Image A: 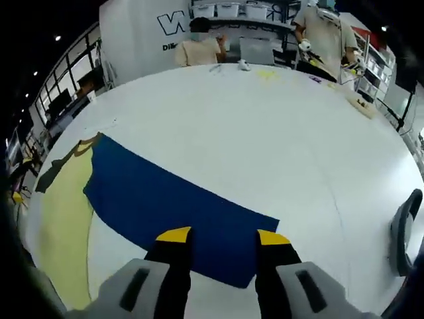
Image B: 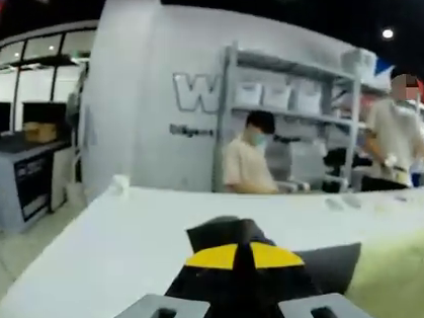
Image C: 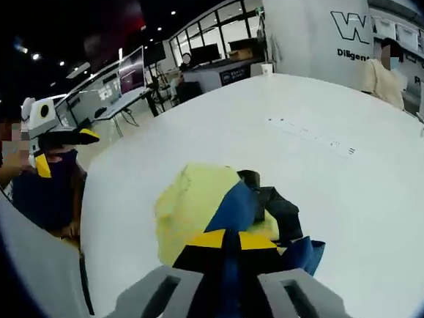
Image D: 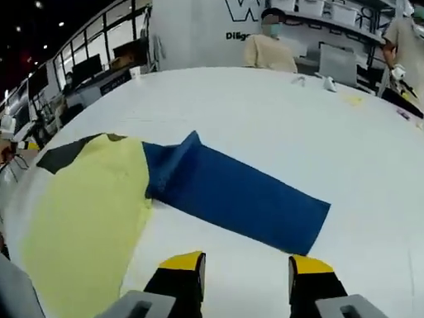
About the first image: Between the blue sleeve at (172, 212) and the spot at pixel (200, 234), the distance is 4.4 cm.
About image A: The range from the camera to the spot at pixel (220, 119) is 27.9 cm.
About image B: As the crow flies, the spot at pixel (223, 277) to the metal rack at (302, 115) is 221.6 cm.
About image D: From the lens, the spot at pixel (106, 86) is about 189.6 cm away.
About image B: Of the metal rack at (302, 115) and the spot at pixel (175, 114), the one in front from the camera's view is the metal rack at (302, 115).
